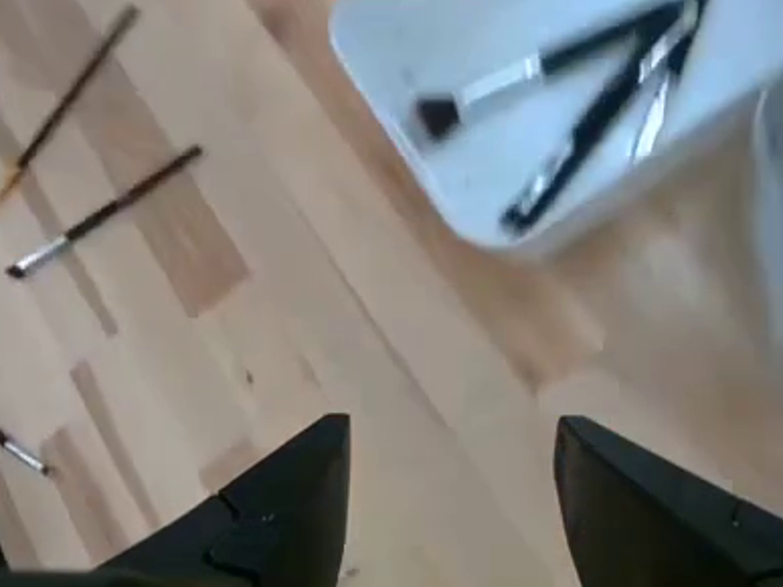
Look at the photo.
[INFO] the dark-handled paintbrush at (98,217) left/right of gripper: Left.
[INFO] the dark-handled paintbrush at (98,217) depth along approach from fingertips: 310 mm.
